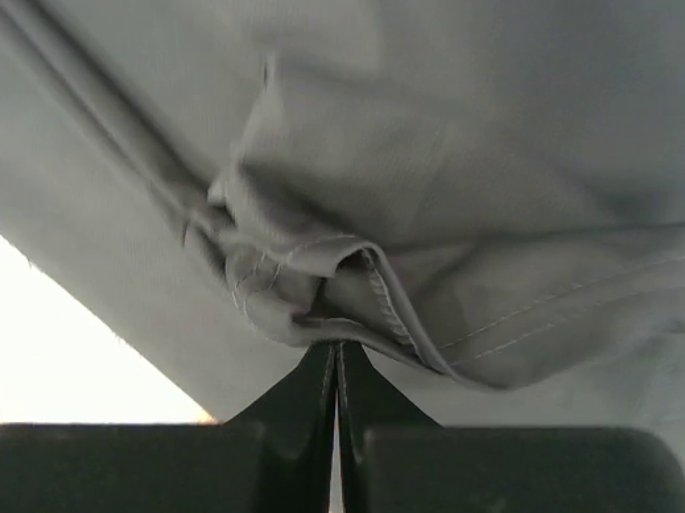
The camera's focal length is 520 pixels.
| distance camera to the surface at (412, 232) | 16 cm |
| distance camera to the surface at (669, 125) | 13 cm |
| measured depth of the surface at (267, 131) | 15 cm |
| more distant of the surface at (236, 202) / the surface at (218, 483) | The surface at (236, 202) |
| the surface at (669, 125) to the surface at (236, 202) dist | 11 cm |
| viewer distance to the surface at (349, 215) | 16 cm |
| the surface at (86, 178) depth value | 19 cm |
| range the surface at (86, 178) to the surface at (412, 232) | 12 cm |
